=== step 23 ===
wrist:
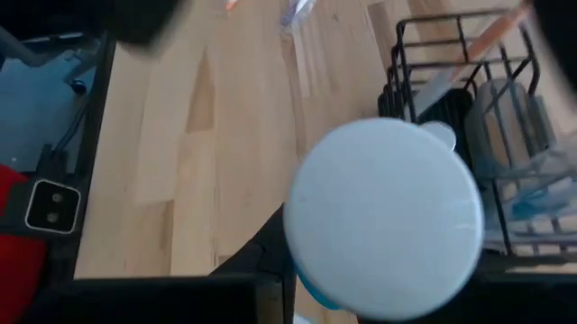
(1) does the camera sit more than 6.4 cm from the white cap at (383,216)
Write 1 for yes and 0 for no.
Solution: 0
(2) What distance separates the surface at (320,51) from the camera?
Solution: Depth: 32 cm.
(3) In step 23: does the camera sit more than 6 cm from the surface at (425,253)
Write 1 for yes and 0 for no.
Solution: 0
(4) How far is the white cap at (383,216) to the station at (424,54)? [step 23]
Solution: About 30 cm apart.
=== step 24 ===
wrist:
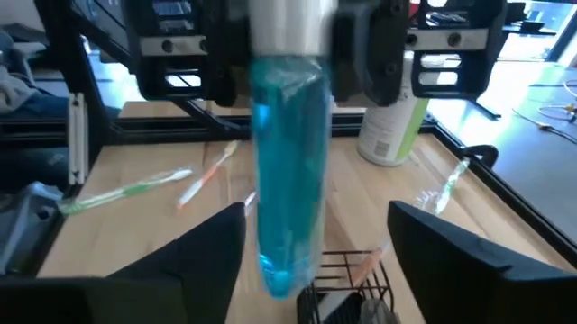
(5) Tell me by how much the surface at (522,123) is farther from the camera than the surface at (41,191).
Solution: 151 cm more distance.
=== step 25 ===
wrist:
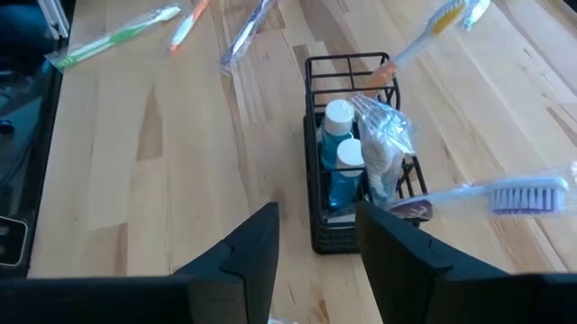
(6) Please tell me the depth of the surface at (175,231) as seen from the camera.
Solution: That's 29 cm.
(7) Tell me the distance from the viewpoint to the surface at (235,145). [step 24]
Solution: Roughly 58 cm from the viewpoint.
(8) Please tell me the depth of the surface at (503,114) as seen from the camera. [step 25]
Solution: The camera is 34 cm from the surface at (503,114).
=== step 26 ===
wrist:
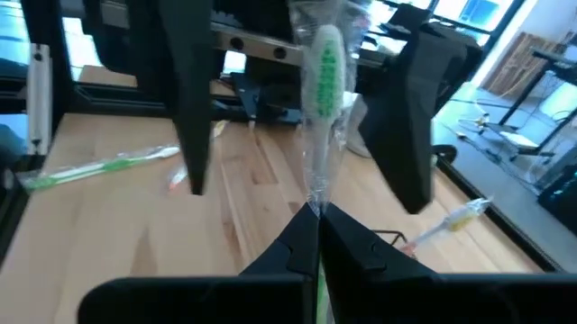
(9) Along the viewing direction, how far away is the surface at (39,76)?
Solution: Roughly 39 cm.
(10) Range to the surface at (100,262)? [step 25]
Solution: It's roughly 28 cm from the lens.
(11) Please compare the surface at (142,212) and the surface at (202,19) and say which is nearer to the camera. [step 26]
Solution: Should be the surface at (202,19).
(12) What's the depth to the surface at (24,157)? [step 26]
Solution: Close to 37 cm.
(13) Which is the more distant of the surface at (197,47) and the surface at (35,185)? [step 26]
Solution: The surface at (35,185) is farther.
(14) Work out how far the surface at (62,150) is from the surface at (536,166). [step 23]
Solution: About 38 cm apart.
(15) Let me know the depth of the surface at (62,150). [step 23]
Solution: Roughly 29 cm from the viewpoint.
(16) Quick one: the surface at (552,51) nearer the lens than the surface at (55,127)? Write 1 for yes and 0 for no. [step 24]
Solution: 0
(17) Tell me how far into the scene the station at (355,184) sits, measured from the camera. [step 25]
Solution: Maybe 24 cm.
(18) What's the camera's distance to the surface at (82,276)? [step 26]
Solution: I'd estimate 28 cm.
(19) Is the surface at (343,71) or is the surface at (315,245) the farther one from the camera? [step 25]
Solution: The surface at (343,71) is more distant.
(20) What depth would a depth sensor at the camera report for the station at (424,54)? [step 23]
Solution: I'd say 29 cm.
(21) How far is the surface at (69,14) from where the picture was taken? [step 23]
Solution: Roughly 97 cm from the viewpoint.
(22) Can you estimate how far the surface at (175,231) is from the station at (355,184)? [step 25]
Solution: Somewhere around 18 cm.
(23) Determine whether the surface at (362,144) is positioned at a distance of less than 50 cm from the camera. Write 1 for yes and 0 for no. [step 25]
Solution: 1
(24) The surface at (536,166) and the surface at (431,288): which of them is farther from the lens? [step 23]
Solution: The surface at (536,166) is further.
